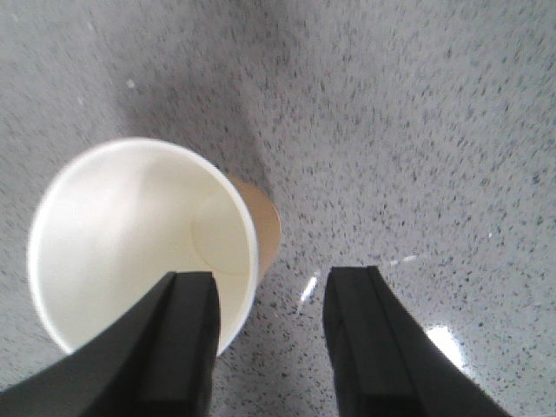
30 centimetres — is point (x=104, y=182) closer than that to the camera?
Yes.
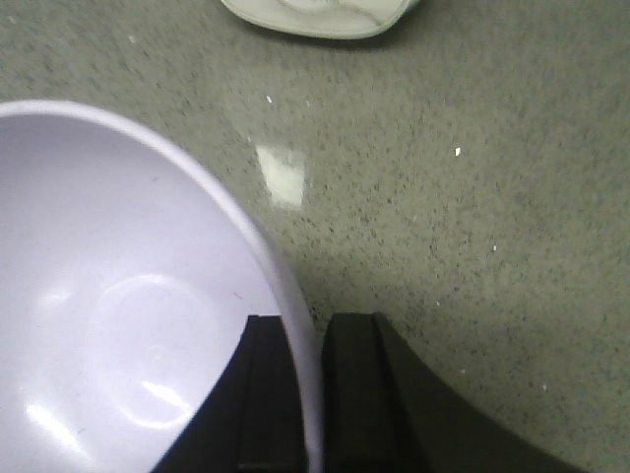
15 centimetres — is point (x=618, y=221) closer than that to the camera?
No.
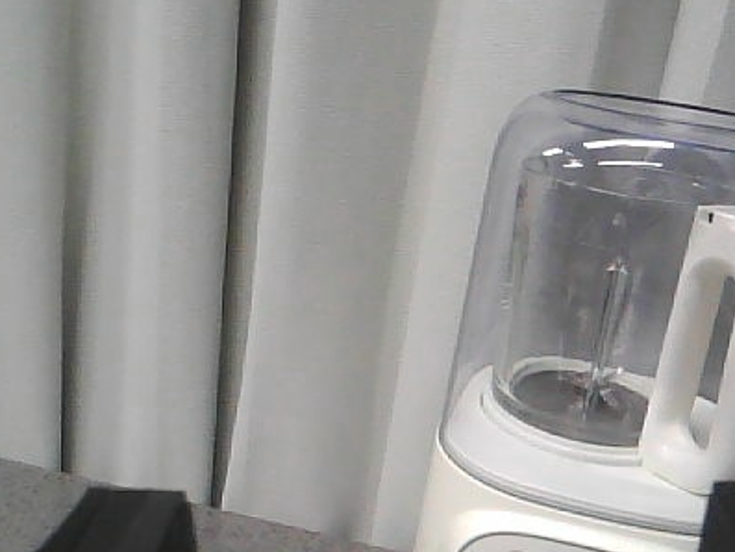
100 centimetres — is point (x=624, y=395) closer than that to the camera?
Yes.
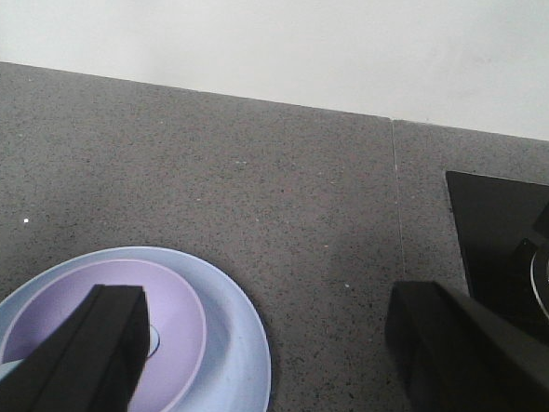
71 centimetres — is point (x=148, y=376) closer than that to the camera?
Yes.
